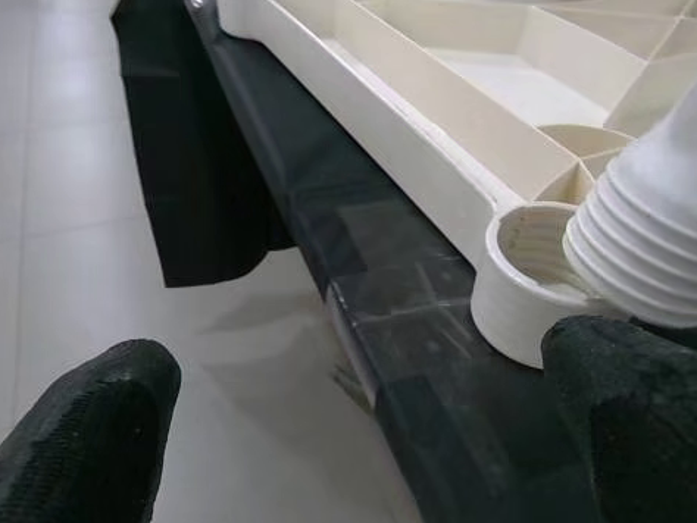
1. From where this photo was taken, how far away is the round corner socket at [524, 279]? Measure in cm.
20.9 centimetres
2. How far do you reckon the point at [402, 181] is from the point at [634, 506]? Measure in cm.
25.2 centimetres
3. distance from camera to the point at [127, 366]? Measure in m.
0.086 metres
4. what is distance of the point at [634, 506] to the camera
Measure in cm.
7.4 centimetres
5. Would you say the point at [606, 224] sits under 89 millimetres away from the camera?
No
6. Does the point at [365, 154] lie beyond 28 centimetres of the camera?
Yes
